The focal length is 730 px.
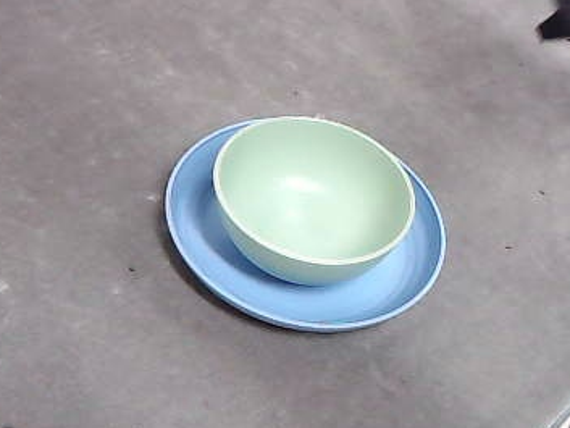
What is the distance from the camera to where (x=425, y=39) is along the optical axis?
0.741 metres

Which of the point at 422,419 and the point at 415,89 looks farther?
the point at 415,89

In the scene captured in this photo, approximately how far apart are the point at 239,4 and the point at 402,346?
1.307 feet

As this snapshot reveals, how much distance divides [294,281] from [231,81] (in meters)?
0.238

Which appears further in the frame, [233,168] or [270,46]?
[270,46]

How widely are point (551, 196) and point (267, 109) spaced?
24.9 cm

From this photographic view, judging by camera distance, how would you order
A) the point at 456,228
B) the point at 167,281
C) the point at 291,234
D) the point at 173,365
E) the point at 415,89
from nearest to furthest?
the point at 173,365
the point at 167,281
the point at 291,234
the point at 456,228
the point at 415,89

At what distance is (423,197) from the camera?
547mm

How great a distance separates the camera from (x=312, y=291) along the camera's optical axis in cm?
48.6

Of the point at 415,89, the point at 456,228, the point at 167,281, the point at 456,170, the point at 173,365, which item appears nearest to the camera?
the point at 173,365

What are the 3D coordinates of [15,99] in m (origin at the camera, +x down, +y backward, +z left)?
(-0.087, -0.578, 0.207)

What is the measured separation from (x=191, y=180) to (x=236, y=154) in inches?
1.83

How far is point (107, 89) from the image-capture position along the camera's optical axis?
0.605 metres

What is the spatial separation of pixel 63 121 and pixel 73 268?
146 millimetres

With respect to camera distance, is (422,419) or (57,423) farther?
(422,419)

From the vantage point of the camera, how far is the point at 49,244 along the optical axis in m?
0.486

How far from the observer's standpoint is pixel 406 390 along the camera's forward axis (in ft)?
1.495

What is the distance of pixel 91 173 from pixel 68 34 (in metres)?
0.169

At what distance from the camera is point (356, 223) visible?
523 mm

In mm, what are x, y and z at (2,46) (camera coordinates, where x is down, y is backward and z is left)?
(-137, -620, 231)

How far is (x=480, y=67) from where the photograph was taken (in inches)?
28.59

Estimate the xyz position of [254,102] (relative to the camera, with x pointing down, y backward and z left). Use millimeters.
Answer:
(-94, -628, 26)

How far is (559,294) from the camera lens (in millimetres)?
536
